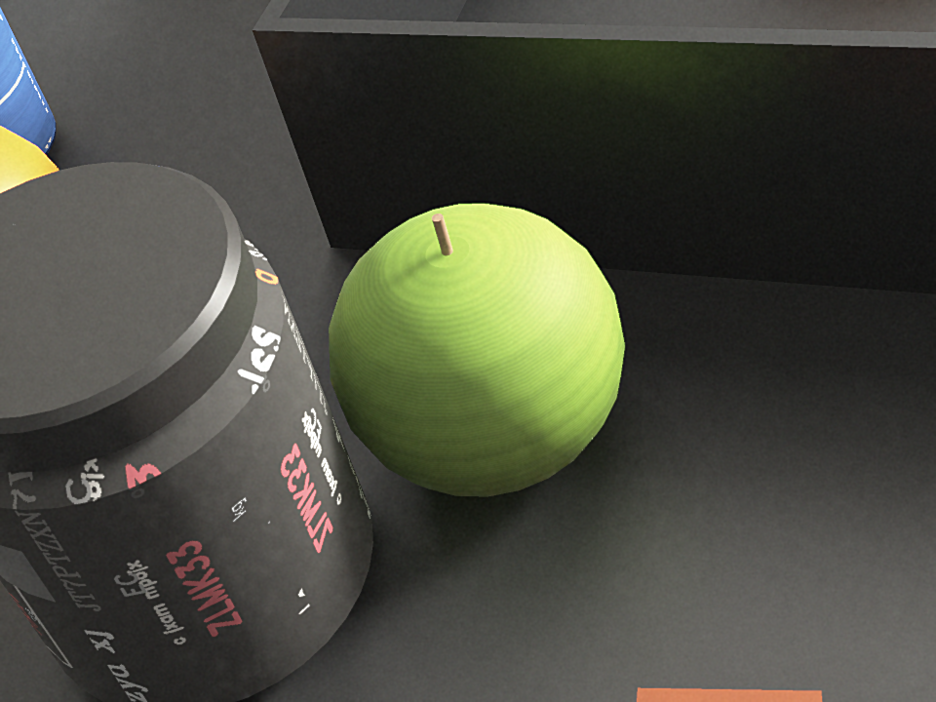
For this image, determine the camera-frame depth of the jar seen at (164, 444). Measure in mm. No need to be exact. 302 millimetres
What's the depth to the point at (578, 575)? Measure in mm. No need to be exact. 364 millimetres
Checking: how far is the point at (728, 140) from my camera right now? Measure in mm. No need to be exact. 384 millimetres
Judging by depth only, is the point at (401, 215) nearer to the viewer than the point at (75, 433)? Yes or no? no
